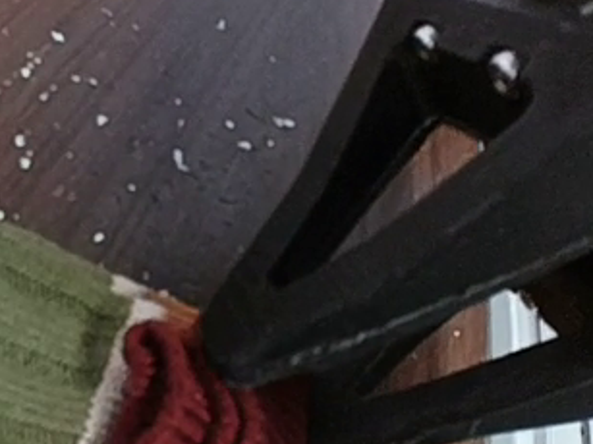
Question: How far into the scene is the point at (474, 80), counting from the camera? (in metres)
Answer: 0.099 m

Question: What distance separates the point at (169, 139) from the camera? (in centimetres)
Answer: 15.8 cm

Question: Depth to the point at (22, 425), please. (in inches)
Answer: 3.6 in

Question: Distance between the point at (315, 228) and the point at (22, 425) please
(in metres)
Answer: 0.057 m

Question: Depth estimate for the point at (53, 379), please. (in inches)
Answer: 3.9 in

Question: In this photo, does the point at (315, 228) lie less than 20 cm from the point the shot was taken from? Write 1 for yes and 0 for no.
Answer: 1

